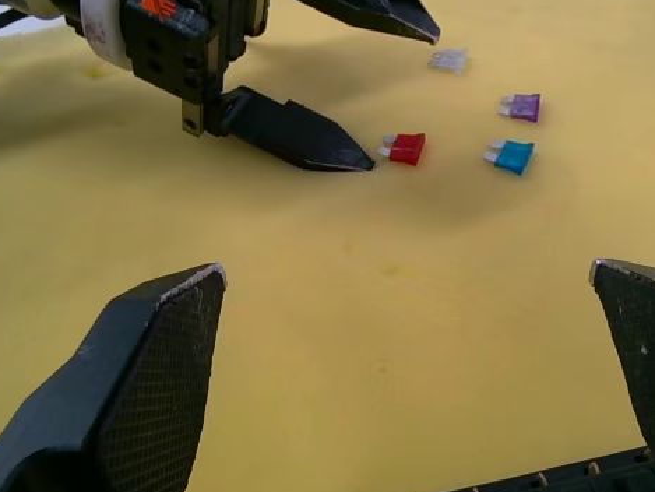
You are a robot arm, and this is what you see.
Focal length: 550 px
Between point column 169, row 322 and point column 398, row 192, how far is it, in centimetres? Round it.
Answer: About 16 cm.
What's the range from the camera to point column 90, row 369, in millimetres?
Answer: Close to 66 mm.
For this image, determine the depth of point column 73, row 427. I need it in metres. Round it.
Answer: Its depth is about 0.06 m.
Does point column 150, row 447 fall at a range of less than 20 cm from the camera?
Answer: Yes
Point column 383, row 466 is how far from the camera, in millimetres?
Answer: It's 153 mm away.
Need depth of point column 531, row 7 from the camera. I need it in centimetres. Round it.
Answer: I'd say 33 cm.
